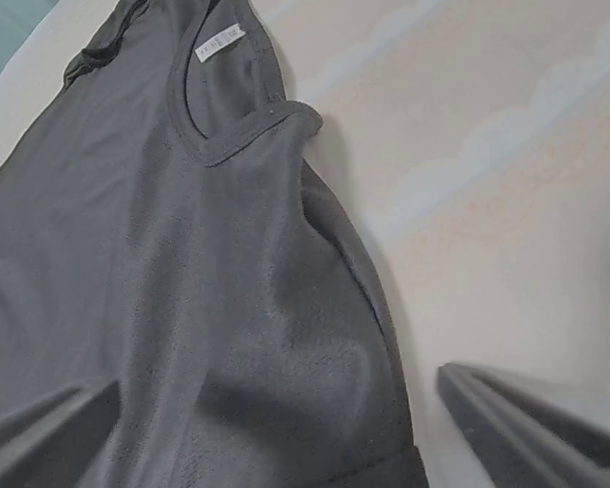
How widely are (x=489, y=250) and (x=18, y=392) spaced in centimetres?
27.1

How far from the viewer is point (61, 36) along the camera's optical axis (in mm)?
577

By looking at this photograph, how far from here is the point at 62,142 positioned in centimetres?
30.3

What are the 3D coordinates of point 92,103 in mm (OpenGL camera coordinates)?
(-190, 123, -295)

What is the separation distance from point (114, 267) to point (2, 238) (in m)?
0.228

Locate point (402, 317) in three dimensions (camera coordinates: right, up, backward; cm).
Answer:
(2.8, -2.2, -11.0)

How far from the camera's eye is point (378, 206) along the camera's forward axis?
0.414 feet

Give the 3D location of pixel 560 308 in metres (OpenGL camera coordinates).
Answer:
(0.064, -0.018, -0.087)

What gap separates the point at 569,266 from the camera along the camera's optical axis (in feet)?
0.292

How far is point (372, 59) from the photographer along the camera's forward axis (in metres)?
0.149

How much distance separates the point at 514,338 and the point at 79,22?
73.9cm

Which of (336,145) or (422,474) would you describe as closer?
(422,474)

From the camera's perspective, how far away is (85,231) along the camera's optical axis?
21.8 cm

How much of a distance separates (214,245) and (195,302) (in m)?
0.023

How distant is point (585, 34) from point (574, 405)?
0.371 feet

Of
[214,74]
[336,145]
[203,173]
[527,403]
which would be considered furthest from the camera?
[214,74]

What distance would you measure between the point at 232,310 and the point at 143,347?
4.7 centimetres

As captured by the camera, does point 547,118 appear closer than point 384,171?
Yes

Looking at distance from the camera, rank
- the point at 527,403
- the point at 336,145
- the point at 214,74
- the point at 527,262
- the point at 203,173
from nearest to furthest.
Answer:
the point at 527,403 < the point at 527,262 < the point at 336,145 < the point at 203,173 < the point at 214,74

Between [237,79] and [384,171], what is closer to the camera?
[384,171]

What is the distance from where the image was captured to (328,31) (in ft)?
0.557

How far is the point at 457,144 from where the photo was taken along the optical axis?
118mm

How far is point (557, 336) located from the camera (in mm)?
86
